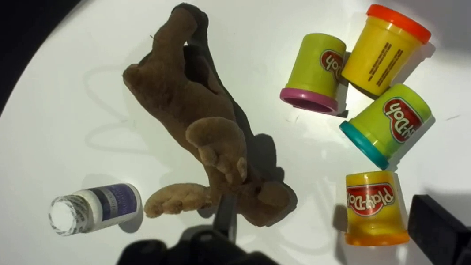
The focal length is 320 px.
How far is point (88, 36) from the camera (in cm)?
40.5
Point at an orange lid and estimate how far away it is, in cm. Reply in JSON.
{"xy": [377, 238], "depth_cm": 24.2}
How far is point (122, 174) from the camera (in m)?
0.397
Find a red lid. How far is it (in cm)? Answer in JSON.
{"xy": [399, 21], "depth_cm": 22.7}
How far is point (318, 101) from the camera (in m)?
0.255
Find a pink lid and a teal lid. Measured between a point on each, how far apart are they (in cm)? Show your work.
Pink lid: pixel (309, 99), depth ≈ 25.5 cm
Teal lid: pixel (364, 145), depth ≈ 24.0 cm
Offset in the image plane ≈ 5.4 cm
Depth offset = 25.5 - 24.0 = 1.5 cm
Distance = √(offset in the image plane² + depth offset²) = √(5.4² + 1.5²) = 5.6 cm
